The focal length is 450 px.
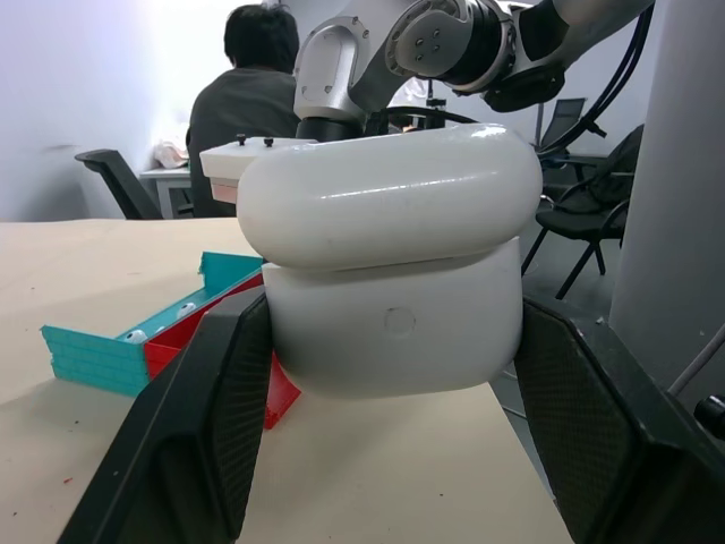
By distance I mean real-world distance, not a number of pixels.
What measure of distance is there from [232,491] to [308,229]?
0.140 ft

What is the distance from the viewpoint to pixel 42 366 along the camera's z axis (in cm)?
28.2

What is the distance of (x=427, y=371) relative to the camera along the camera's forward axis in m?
0.09

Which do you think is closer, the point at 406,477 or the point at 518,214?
the point at 518,214

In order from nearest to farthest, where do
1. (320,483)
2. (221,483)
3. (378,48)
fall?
(221,483) → (320,483) → (378,48)

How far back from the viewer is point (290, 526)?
0.17m

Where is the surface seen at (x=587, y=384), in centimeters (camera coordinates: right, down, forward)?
(3.4, 1.7, 6.5)

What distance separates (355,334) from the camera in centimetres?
8.3

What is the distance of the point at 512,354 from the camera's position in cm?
8.7

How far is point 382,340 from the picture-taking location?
0.08 m

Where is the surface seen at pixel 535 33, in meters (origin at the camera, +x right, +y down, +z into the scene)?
(0.122, -0.165, 0.302)

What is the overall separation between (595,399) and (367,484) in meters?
0.15

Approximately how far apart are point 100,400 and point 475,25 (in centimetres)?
33.1

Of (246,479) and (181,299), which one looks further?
(181,299)

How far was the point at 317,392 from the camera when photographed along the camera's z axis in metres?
0.09

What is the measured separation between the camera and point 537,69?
12.35 inches

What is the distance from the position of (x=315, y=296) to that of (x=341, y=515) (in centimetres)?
12.7

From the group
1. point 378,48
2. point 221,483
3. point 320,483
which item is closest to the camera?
point 221,483

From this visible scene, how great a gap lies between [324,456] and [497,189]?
169mm

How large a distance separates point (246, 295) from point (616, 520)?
0.242 feet

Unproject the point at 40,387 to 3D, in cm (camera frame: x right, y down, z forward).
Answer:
(-18.8, 6.8, 26.0)

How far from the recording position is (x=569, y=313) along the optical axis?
0.08 meters

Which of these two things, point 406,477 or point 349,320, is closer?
point 349,320
